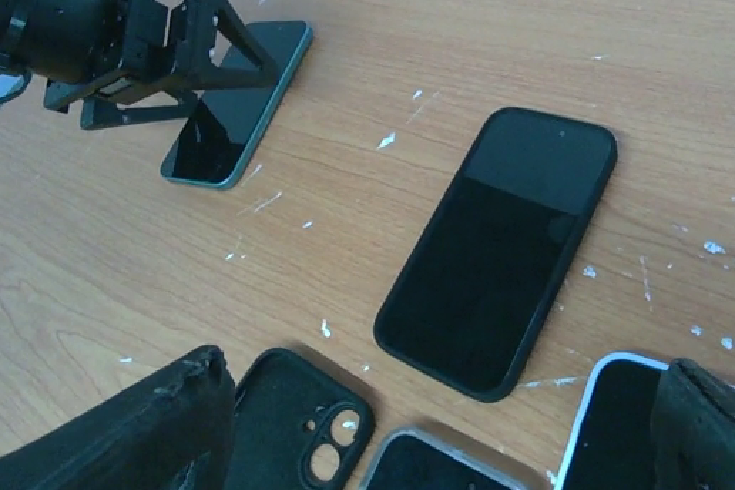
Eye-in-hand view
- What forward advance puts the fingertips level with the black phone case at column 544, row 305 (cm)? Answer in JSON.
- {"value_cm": 13.1}
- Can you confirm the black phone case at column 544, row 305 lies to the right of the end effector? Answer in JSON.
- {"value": true}
